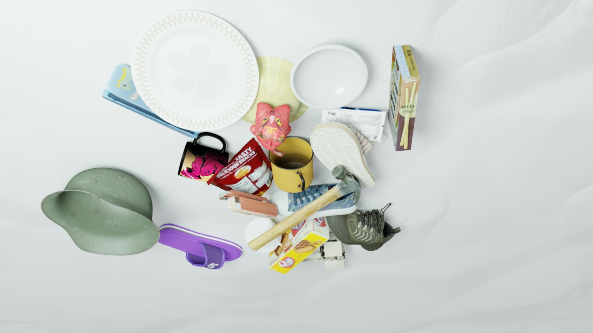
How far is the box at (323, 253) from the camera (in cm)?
133.6
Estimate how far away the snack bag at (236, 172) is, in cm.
97.3
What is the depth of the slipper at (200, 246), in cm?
128.9
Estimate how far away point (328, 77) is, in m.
0.81
